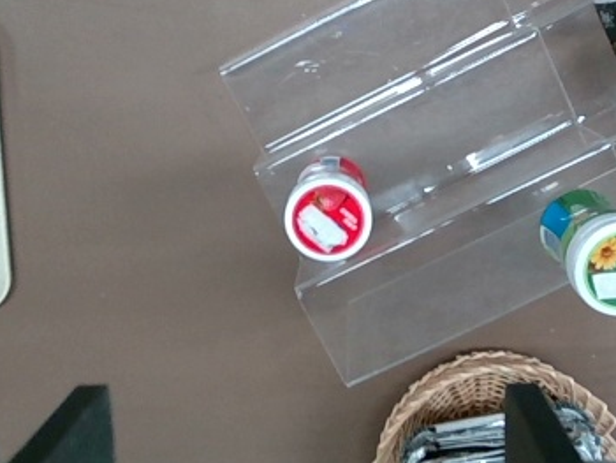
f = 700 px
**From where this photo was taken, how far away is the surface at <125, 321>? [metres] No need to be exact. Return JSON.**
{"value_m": 0.64}

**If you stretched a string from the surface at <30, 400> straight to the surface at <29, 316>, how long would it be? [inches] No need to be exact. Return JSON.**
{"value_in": 3}

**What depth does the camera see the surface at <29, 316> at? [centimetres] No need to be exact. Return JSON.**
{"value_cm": 64}

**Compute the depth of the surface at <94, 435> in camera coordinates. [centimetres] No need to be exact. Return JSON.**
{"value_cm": 14}

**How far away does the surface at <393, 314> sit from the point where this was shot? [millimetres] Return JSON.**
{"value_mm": 557}

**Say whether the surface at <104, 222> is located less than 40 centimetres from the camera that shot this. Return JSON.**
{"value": false}

